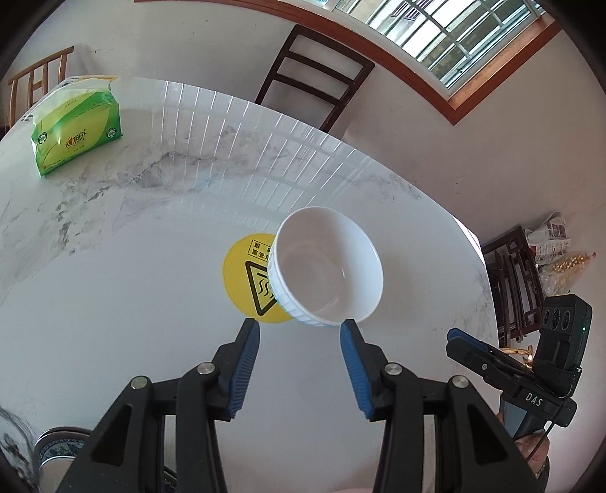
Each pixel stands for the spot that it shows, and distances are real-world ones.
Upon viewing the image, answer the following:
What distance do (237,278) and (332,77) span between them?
89.6 centimetres

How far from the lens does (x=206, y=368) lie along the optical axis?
0.245 feet

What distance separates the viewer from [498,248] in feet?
5.403

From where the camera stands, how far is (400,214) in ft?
1.342

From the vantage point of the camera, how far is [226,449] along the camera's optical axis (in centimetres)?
14.9

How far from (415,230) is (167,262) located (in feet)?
1.383

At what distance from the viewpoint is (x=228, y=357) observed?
84 mm

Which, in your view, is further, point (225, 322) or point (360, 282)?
point (360, 282)

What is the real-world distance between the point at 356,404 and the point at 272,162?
1.082ft

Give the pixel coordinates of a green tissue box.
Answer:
(76, 131)

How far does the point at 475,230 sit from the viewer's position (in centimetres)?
155.8

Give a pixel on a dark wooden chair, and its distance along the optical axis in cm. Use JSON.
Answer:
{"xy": [306, 88], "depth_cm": 73.1}

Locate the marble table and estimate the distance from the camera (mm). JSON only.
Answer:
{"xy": [114, 303], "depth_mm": 157}

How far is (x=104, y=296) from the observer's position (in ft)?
0.504

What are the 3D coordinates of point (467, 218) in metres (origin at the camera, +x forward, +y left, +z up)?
(1.439, -1.317, 0.342)

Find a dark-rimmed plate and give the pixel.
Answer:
[57,442]

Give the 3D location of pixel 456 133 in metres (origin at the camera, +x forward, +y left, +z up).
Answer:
(0.842, -0.800, 0.653)

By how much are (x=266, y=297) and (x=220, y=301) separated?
4.6 centimetres

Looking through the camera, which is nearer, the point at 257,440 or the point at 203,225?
the point at 257,440

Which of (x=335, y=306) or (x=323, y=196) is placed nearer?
(x=335, y=306)

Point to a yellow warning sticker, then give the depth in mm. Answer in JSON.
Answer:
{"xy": [248, 281], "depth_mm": 227}

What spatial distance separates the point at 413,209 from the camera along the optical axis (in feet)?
1.467

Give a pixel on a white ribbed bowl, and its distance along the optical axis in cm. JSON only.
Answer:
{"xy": [326, 267], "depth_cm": 26.5}
